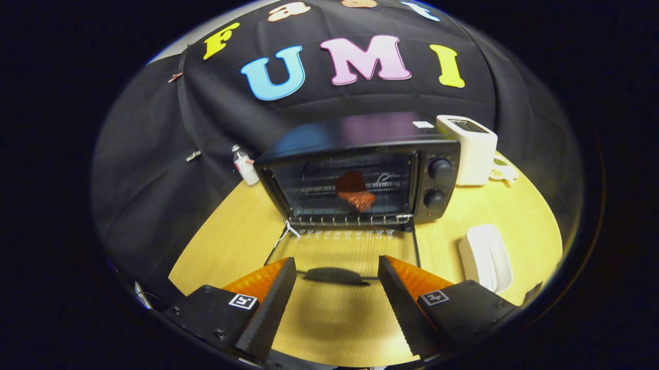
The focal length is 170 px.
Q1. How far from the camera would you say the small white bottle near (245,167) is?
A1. 55.5 cm

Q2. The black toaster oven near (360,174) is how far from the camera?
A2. 33.4 cm

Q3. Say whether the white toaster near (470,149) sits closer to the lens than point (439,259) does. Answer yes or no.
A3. no

